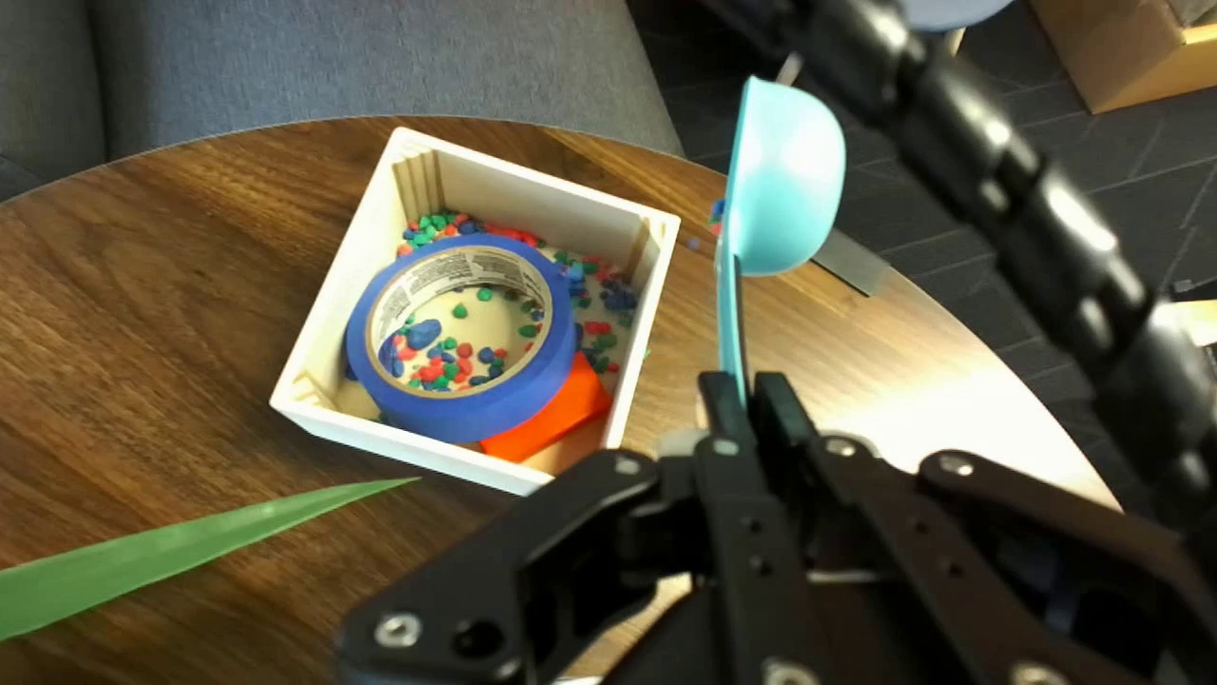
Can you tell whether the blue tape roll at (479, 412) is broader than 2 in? yes
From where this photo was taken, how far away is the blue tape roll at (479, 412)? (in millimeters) 277 mm
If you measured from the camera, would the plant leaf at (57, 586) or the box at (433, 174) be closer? the plant leaf
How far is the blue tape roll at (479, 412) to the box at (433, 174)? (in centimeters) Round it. 12 cm
